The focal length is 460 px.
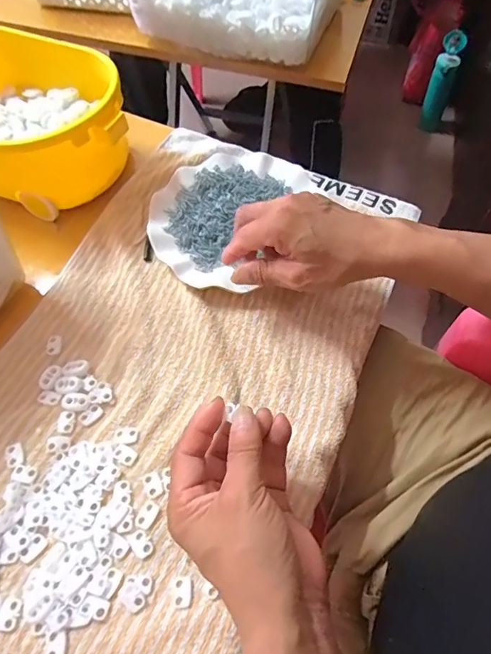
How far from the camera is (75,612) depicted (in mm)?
323

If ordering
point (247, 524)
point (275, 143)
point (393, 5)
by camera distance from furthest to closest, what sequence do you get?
point (393, 5)
point (275, 143)
point (247, 524)

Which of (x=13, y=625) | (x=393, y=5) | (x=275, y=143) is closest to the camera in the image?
(x=13, y=625)

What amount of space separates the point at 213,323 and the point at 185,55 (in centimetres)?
49.3

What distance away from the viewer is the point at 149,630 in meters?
0.317

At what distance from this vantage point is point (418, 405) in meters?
0.439

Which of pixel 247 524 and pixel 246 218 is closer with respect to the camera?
pixel 247 524

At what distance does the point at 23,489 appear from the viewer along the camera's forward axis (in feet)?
1.203

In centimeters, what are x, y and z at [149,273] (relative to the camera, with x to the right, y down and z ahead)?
(-9.4, -5.4, 46.9)

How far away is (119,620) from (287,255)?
0.936ft

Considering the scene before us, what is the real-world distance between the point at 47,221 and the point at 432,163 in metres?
1.405

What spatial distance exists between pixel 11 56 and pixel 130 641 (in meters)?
0.585

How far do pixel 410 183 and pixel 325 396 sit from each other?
57.85 inches

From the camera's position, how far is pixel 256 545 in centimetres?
25.0

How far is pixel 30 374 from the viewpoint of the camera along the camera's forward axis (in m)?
0.425

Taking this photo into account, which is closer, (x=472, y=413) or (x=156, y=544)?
(x=156, y=544)

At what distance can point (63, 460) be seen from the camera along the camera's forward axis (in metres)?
0.376

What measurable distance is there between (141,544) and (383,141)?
1548mm

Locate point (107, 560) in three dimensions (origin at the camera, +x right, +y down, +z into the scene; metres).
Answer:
(-0.096, 0.165, 0.339)

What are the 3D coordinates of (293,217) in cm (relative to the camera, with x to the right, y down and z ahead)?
(3.8, -8.4, 34.9)

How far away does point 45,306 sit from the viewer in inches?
18.05

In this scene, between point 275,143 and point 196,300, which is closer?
point 196,300

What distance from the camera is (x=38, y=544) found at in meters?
0.349
